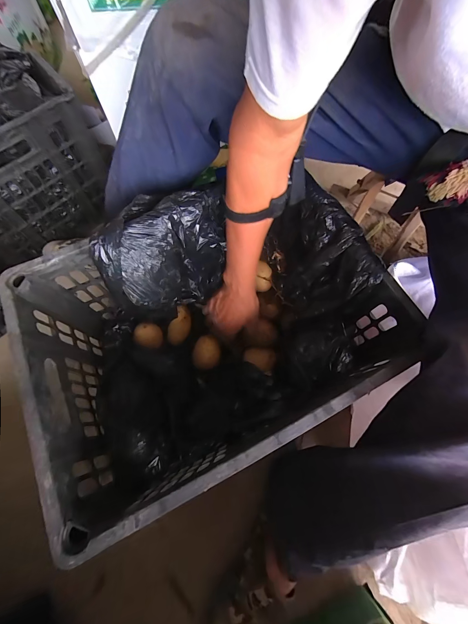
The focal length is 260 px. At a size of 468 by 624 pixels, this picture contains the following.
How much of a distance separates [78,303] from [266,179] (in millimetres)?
371

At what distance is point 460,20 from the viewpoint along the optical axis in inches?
6.00

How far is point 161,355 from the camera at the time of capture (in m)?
0.512

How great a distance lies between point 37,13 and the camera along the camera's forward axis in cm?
87.3

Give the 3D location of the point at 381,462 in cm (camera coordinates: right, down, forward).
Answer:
(16.1, 16.2, 28.3)

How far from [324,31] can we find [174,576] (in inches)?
29.20

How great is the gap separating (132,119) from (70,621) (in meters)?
0.770

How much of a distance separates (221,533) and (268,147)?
66.2cm

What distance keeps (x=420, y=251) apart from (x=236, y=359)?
1.927 ft

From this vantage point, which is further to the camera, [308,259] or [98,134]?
[98,134]

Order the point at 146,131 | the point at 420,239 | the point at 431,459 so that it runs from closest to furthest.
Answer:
the point at 431,459 < the point at 146,131 < the point at 420,239

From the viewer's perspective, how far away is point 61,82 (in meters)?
0.511

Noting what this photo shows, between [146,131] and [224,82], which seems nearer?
[224,82]

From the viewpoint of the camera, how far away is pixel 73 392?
0.387 meters

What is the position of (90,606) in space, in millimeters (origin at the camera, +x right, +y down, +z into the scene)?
(-221, 456, 432)

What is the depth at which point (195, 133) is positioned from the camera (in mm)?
408

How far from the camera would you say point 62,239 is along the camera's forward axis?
67.0cm

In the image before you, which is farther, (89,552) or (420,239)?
(420,239)

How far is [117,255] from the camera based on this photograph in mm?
386

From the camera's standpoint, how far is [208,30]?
0.308 meters

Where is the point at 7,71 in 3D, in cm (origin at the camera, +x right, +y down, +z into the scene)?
(-43.9, -47.0, 51.3)

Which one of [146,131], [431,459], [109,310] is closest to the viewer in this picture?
[431,459]

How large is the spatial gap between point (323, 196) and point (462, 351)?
28.8 centimetres
